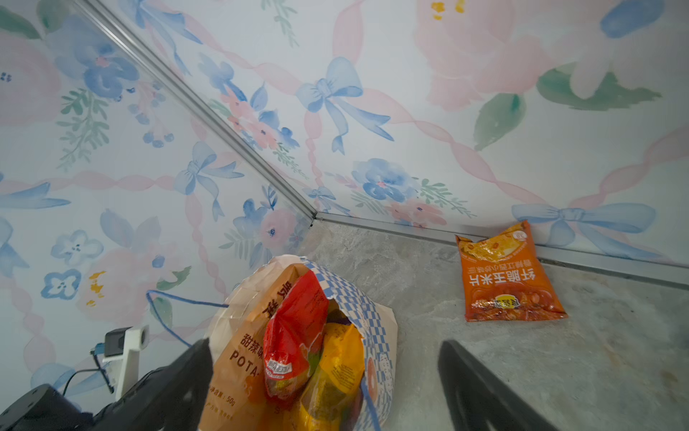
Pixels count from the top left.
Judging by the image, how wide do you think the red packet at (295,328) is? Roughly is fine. ~9 centimeters.
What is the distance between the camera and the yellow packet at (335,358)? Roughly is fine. ~33 centimeters.
